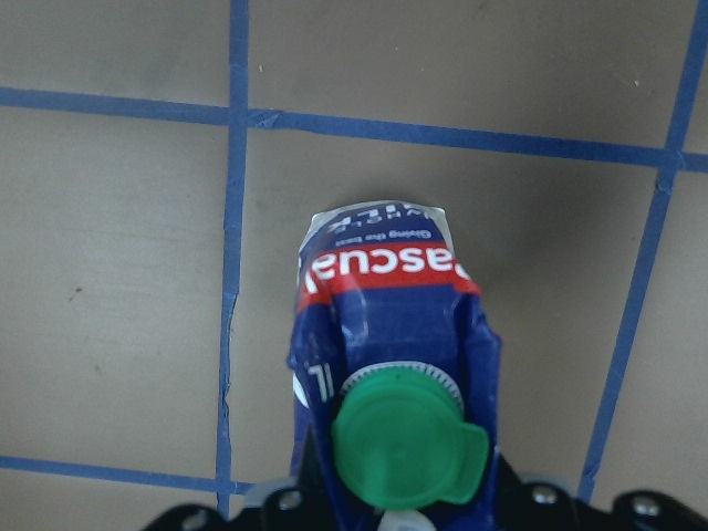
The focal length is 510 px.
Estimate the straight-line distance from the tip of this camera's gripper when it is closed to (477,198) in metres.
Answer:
0.170

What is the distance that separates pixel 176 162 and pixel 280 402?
0.520 feet

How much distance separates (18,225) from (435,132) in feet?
0.810

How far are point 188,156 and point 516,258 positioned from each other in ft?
0.638

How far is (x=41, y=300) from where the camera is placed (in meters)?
0.313

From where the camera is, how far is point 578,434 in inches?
12.84

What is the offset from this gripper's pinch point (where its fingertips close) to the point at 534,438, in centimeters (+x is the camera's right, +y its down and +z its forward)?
(10.2, 5.3, 16.8)

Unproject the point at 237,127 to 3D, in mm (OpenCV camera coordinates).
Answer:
(-65, -76, 282)

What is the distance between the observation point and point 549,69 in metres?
0.270

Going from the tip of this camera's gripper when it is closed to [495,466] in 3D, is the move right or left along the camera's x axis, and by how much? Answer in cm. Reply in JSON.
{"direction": "right", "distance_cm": 2.3}

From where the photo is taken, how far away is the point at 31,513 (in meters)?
0.355

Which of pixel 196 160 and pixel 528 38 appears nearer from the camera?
pixel 528 38

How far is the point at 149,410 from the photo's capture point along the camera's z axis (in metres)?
0.331

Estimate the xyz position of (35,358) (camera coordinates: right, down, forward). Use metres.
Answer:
(-0.202, 0.059, 0.323)

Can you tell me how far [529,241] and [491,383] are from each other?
19.0 cm

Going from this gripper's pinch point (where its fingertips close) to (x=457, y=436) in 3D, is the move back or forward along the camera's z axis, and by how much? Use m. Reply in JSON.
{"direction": "back", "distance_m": 0.045}

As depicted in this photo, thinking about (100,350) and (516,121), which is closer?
(516,121)

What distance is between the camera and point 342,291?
13.0 centimetres

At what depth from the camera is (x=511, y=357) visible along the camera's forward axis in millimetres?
313

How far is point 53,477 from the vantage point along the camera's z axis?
0.347m

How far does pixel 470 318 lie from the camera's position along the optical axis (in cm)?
12.7

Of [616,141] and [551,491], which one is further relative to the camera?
[616,141]

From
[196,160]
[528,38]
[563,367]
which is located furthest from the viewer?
[563,367]

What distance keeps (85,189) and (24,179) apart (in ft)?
0.116

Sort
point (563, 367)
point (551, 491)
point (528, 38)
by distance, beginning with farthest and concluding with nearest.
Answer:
point (563, 367), point (528, 38), point (551, 491)

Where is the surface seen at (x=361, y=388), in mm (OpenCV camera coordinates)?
(1, 28, 119)

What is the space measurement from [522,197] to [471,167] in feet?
0.110
